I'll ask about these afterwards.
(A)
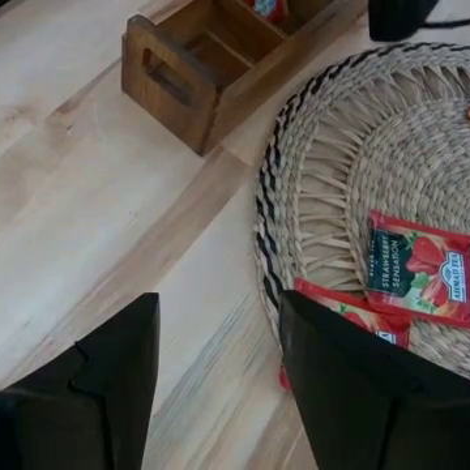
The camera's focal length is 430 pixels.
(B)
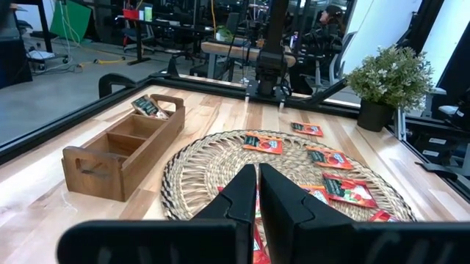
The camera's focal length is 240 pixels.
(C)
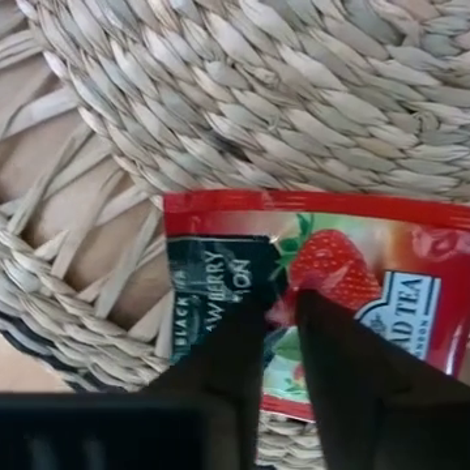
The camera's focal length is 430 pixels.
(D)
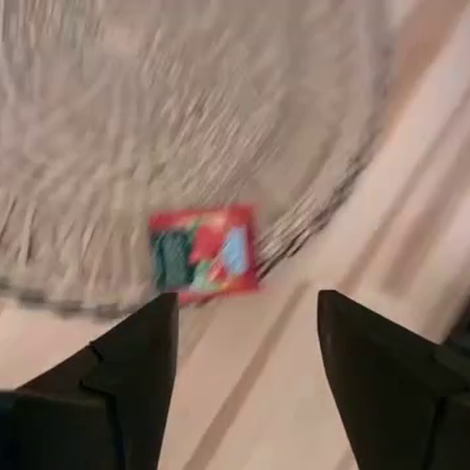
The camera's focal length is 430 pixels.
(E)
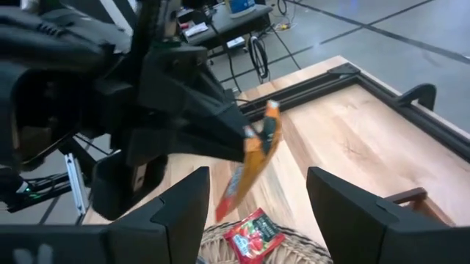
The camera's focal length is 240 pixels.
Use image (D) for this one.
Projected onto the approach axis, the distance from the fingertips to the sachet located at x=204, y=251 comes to 7.4in.
